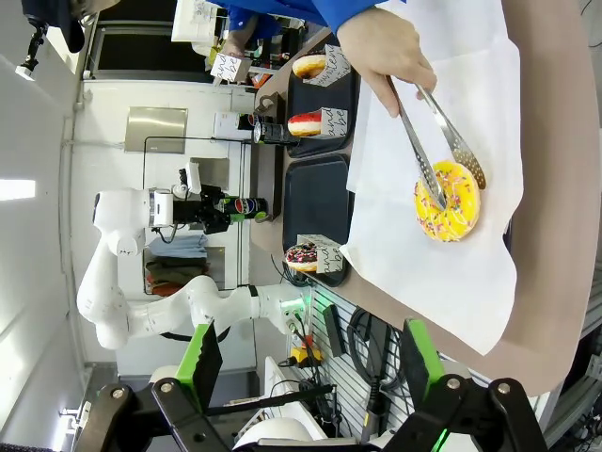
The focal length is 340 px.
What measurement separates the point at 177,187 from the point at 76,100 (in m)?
4.440

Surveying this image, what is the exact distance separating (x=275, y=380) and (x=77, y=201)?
4.100m

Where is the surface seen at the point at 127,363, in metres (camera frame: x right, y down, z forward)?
(-2.484, 1.856, 4.171)

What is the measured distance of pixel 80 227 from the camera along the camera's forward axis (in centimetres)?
393.4

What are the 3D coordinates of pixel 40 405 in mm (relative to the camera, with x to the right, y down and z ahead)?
(-2723, 1801, 2454)

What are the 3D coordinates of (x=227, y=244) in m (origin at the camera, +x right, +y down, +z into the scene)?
(-1.028, 0.161, 4.622)

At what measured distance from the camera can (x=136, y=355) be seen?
13.813ft

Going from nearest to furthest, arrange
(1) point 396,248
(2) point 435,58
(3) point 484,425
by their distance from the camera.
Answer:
(3) point 484,425 → (2) point 435,58 → (1) point 396,248

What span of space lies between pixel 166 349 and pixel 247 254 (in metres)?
1.806

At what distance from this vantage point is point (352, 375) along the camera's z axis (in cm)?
89.2

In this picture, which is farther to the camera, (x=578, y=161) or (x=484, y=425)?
(x=578, y=161)

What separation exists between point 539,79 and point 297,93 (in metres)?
0.668

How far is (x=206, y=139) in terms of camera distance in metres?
4.399

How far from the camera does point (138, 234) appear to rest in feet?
2.320

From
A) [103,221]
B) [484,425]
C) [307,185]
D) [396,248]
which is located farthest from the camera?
[307,185]

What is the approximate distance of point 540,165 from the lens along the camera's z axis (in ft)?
0.911

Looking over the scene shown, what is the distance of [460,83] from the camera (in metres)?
0.351

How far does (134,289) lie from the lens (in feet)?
13.893

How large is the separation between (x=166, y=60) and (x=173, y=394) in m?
5.051

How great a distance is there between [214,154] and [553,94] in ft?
14.849

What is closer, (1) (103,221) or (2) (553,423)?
(2) (553,423)

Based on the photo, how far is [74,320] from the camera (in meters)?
3.833

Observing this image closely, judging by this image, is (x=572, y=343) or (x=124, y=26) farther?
(x=124, y=26)
